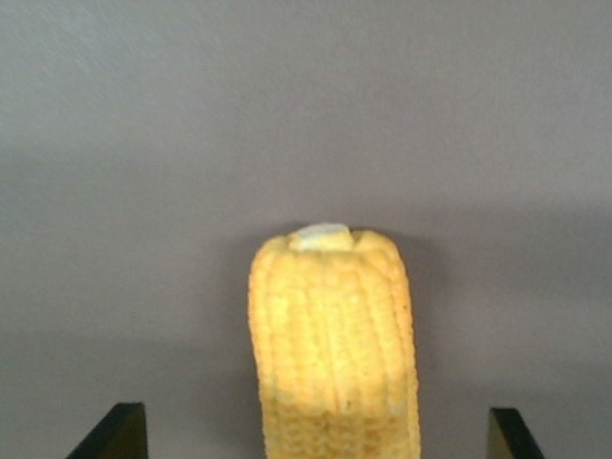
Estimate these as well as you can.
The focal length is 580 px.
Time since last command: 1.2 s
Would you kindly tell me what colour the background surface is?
The background surface is grey.
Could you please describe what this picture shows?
An ear of corn lies on a plain surface, with two dark gripper fingertips visible at the bottom edge of the picture.
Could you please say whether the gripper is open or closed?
It is open.
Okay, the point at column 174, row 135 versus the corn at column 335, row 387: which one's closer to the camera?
the corn at column 335, row 387
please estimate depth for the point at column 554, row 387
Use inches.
about 8.0 in
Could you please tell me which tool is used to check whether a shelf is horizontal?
A spirit level.
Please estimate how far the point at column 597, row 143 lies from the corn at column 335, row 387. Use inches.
about 4.7 in
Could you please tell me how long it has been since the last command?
1.2 seconds.
